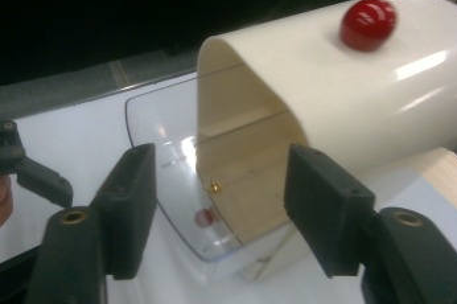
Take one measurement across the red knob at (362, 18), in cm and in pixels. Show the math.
Real span ≈ 2.3 cm
Edge pixels: (351, 7), (384, 40)
Span in pixels = √((384 − 351)² + (40 − 7)²) = 47 px
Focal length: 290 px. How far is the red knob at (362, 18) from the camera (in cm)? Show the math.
Distance = focal length × real span / span in pixels = 290 × 2.3 / 47 = 14.2 cm
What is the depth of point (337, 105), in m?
0.131
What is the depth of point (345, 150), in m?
0.131
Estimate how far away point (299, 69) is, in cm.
13.8
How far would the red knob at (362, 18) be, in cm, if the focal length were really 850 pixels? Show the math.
Distance = focal length × real span / span in pixels = 850 × 2.3 / 47 = 41.6 cm
